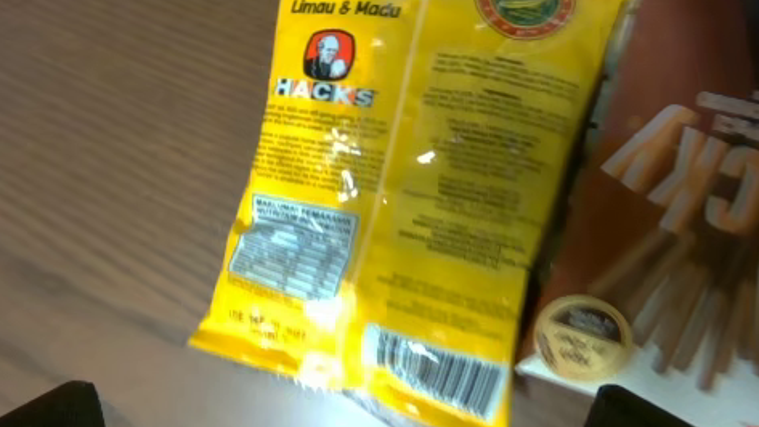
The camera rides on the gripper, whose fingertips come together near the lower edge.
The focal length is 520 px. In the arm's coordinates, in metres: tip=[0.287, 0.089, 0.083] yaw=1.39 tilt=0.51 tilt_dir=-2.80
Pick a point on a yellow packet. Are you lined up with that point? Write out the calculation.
Yellow packet: at (443, 32)
Spot straight below the gripper: (392, 336)
Offset right in the picture: about 0.013 m
Offset up in the picture: about 0.092 m
Picture right, in the arm's axes = (cos(yaw), sin(yaw)) = (cos(1.39), sin(1.39)) = (0.180, 0.984)
Picture up, in the arm's axes = (-sin(yaw), cos(yaw)) = (-0.984, 0.180)
Move = offset right * picture right + offset up * picture up = 0.013 * (0.180, 0.984) + 0.092 * (-0.984, 0.180) = (-0.088, 0.029) m
Target = tip + move = (0.287, 0.089) + (-0.088, 0.029) = (0.199, 0.118) m
Length of the move = sqrt((-0.088)^2 + 0.029^2) = 0.093 m
Lined up (within 0.02 m)? 0.093 >= 0.02, so no
